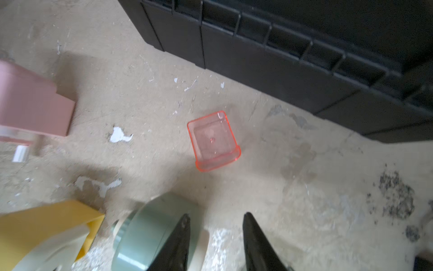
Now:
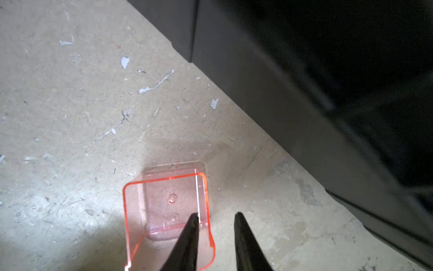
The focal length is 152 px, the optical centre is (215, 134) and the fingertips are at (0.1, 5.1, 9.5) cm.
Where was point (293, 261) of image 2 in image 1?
[311, 174]
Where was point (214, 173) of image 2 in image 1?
[233, 121]
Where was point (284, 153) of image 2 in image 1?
[274, 99]
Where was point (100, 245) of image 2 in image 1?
[179, 174]
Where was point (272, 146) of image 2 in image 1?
[264, 98]
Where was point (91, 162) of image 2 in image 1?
[168, 129]
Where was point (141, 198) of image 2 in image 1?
[196, 143]
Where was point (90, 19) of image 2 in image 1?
[159, 67]
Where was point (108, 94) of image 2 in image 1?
[171, 95]
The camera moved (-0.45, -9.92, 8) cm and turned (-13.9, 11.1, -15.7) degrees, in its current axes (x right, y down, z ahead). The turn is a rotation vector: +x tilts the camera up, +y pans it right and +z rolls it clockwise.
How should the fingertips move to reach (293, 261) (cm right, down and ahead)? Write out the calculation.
In image 1: (311, 174)
Lens distortion: small
With the camera's turn undone = (311, 174) rotated by (13.9, -11.1, 15.7) degrees = (263, 152)
Parallax in y = 152 − 261 = -109 px
Pixels from centre = 152 − 134 = 18 px
Depth = (focal length × move down − pixels from centre × move ahead) / parallax = (152 × (-9.92) − 18 × 8) / (-109) = (-1507.84 − 144) / (-109) = -1651.84 / (-109) = 15.2 cm
Right of the camera ≈ 7.9 cm
Down from the camera ≈ 11.9 cm
From the fingertips = (right, down, depth) − fingertips = (7.9, 11.9, 15.2) − (0.1, 5.1, 9.5) = (7.8, 6.8, 5.7) cm
Between the fingers? no
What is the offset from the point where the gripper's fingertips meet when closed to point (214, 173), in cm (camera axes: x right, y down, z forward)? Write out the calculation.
In image 1: (233, 121)
Lens distortion: small
With the camera's turn undone = (233, 121) rotated by (13.9, -11.1, 15.7) degrees = (212, 84)
Parallax in y = 84 − 173 = -89 px
Pixels from centre = 84 − 134 = -50 px
Depth = (focal length × move down − pixels from centre × move ahead) / parallax = (152 × (-9.92) − (-50) × 8) / (-89) = (-1507.84 − (-400)) / (-89) = -1107.84 / (-89) = 12.4 cm
Right of the camera ≈ -0.1 cm
Down from the camera ≈ 3.0 cm
From the fingertips = (right, down, depth) − fingertips = (-0.1, 3.0, 12.4) − (0.1, 5.1, 9.5) = (-0.2, -2.1, 2.9) cm
Between the fingers? no
